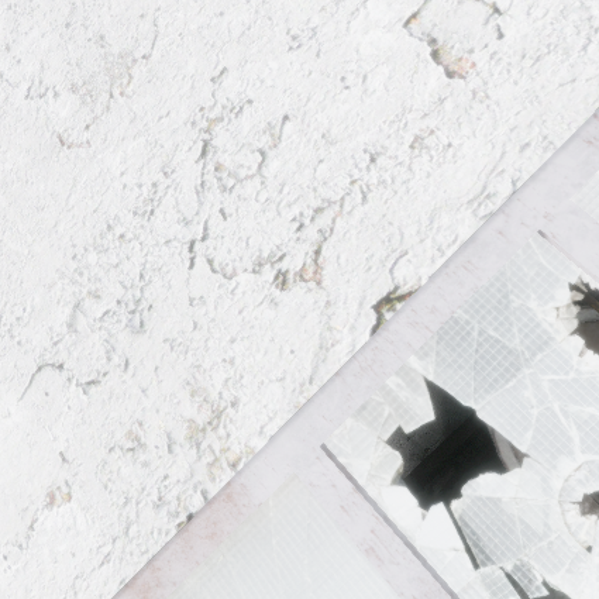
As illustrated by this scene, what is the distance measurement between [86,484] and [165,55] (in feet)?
6.32

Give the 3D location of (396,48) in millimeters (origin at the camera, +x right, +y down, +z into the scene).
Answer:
(386, -993, 1695)

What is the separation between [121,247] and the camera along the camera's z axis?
2.05m

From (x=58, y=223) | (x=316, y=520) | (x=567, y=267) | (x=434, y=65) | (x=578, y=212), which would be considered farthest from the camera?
(x=567, y=267)

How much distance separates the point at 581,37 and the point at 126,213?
1.94 m

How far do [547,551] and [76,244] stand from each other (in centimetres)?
1108

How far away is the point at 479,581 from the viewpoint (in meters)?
10.8

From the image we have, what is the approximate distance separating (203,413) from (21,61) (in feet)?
6.45

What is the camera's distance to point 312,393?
1.77m

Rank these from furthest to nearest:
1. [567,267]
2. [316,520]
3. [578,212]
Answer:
[567,267], [316,520], [578,212]

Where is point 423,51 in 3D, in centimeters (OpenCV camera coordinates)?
(48, -97, 166)

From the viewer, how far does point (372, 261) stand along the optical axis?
5.61 feet

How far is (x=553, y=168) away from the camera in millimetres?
1554

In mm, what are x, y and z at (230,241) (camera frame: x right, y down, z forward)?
(-284, -248, 1889)

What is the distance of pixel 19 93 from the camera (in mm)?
2250

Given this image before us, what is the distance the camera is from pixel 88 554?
2.05 meters

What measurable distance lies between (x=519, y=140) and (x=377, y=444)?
19.5 metres

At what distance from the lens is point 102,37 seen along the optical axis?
2113 mm

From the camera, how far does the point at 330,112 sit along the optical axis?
177cm

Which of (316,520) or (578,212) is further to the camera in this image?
(316,520)

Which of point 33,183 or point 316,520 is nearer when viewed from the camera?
point 33,183

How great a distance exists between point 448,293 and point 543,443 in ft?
21.4

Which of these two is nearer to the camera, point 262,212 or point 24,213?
point 262,212
